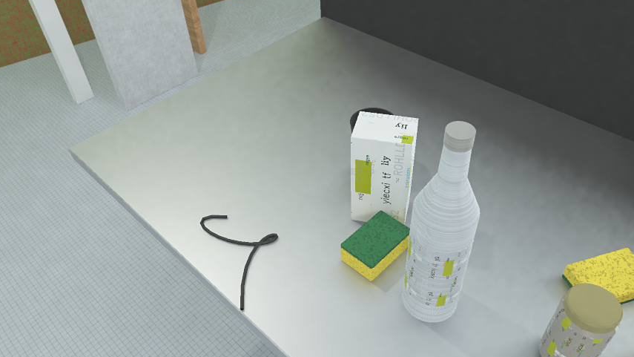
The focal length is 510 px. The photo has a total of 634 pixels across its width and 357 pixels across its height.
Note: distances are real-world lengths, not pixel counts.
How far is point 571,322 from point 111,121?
2.25 meters

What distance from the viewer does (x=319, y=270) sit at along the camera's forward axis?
2.510 feet

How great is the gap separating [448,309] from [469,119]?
461 millimetres

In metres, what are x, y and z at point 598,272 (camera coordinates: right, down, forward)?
(0.389, 0.130, 0.707)

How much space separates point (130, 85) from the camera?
2.39 m

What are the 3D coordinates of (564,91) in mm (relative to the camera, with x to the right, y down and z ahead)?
(478, -167, 988)

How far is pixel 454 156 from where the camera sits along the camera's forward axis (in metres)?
0.52

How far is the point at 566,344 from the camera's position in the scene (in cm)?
58.9

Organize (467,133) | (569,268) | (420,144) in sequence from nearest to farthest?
(467,133) → (569,268) → (420,144)

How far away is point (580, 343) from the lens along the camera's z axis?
57.4cm

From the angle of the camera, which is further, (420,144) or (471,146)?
(420,144)

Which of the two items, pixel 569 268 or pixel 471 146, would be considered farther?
pixel 569 268

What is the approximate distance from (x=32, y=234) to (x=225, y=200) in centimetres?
137.1

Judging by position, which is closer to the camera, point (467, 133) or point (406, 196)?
point (467, 133)

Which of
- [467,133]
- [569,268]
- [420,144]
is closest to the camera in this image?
[467,133]

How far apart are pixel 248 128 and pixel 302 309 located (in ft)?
1.43

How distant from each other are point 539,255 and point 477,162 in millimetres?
215

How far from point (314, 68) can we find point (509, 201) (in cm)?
54.7

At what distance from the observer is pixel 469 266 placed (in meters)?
0.76

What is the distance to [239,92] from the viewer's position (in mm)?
1122

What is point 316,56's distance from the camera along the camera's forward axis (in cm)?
121.6

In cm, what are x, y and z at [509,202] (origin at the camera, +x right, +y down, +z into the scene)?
(31.8, 4.1, 84.6)

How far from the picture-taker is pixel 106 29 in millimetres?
2182
